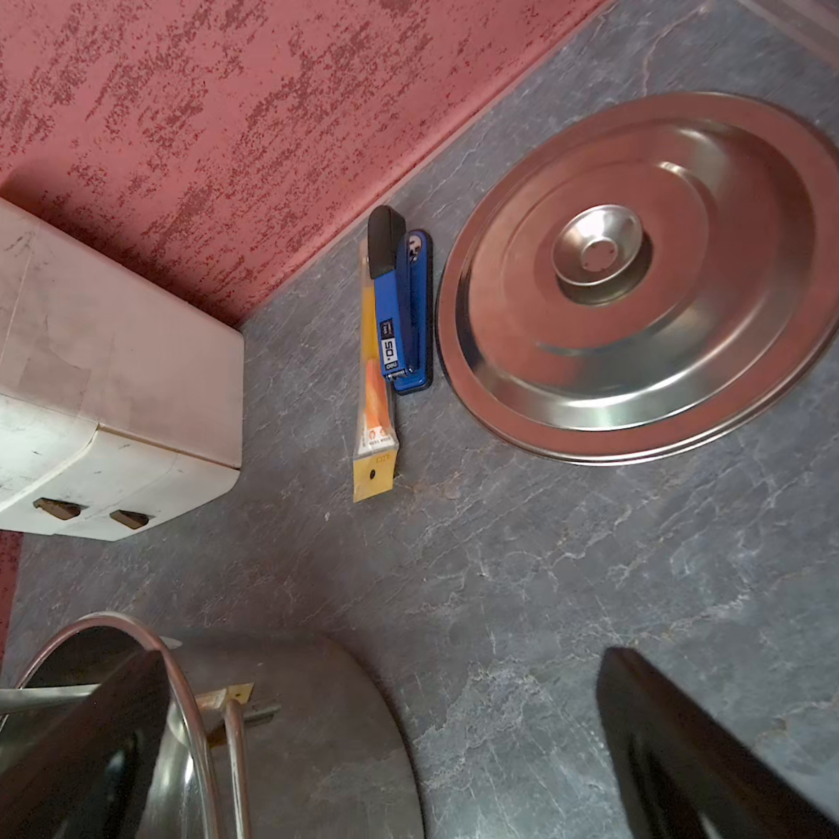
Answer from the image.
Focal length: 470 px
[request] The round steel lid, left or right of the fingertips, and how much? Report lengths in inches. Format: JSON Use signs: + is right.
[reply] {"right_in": 7}
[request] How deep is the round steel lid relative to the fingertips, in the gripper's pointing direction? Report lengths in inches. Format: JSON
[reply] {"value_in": 10}
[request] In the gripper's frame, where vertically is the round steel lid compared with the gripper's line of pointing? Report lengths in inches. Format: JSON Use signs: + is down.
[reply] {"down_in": -1}
